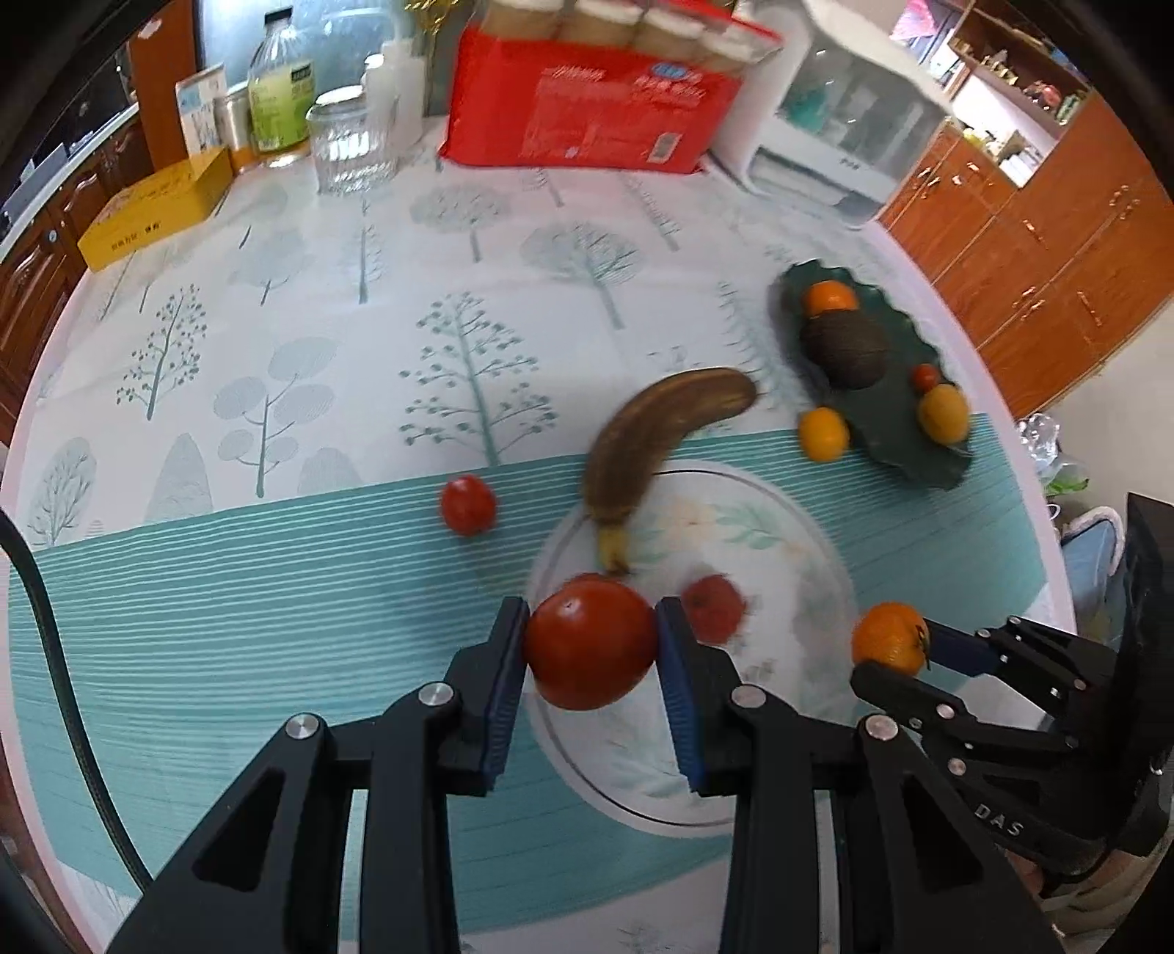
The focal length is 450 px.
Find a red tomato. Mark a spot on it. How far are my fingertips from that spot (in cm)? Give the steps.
Where the fingertips would meet: pixel (583, 614), depth ≈ 13.1 cm
Red tomato: pixel (588, 647), depth ≈ 10.0 cm
Ahead = object depth - fingertip depth = 10.0 - 13.1 = -3.1 cm
Right of the fingertips ≈ 0.1 cm
Down from the fingertips ≈ 0.0 cm
Straight-line distance = √(ahead² + right² + down²) = √((-3.1)² + 0.1² + 0.0²) = 3.1 cm
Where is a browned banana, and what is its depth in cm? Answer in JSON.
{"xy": [658, 419], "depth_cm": 21.8}
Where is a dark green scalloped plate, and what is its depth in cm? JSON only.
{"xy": [882, 412], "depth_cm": 30.8}
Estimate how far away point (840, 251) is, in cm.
43.1
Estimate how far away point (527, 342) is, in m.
0.260
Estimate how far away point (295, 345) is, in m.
0.225
